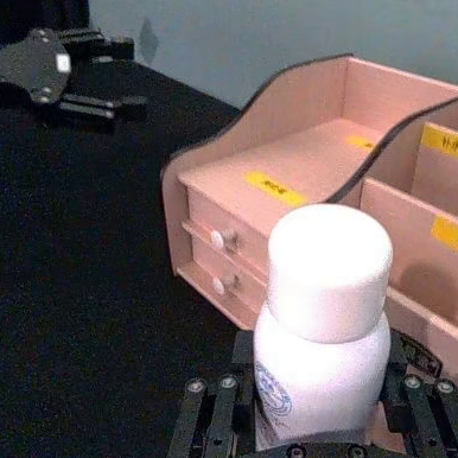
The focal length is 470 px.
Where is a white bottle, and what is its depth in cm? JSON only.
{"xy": [323, 330], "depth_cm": 12.1}
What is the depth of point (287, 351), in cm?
12.8
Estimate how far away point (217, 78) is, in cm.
68.7
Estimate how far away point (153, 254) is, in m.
0.37
